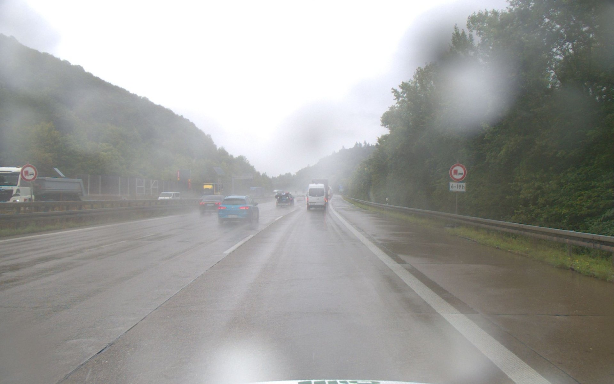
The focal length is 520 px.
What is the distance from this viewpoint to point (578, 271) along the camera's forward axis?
10658mm

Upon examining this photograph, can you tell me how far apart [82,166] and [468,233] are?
17634 millimetres

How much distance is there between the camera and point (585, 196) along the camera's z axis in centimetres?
1811

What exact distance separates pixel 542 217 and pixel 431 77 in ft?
79.3

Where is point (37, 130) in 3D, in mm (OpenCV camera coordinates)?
(-11945, -2438, 22455)

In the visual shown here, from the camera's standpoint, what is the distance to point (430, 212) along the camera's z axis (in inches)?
912

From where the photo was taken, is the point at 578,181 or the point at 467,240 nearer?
the point at 578,181

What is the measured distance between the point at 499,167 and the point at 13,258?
2343cm

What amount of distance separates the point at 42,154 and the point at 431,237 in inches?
690

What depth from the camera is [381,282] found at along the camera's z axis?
9.12m

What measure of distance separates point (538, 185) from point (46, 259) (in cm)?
2161

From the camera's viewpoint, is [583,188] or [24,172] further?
[24,172]

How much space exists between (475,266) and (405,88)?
69.1 feet

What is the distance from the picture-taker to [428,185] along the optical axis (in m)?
23.2

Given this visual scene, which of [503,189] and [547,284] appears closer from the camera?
[547,284]

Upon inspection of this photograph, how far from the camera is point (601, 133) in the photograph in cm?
1665

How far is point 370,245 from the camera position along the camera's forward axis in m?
15.6

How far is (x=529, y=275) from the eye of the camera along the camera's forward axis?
10.00 meters

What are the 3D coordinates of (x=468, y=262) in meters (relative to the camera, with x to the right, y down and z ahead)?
(6.85, 3.09, 22.69)

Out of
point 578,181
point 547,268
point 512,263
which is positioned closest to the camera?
point 547,268

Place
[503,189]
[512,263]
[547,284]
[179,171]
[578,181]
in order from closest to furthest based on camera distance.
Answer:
[547,284] → [578,181] → [512,263] → [503,189] → [179,171]

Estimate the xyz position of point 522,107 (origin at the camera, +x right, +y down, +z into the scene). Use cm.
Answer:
(921, -341, 2259)

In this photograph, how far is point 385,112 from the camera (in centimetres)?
5014
